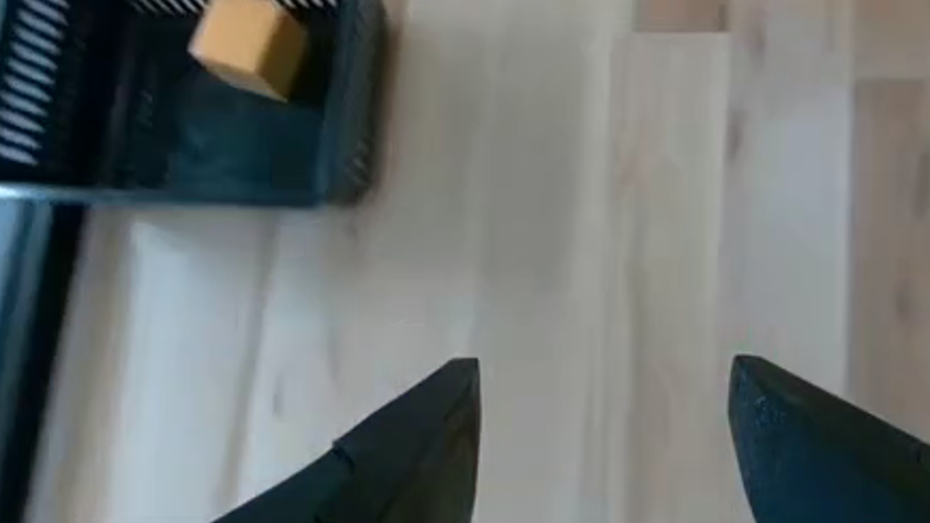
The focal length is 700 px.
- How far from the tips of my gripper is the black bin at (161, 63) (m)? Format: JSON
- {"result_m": 0.299}
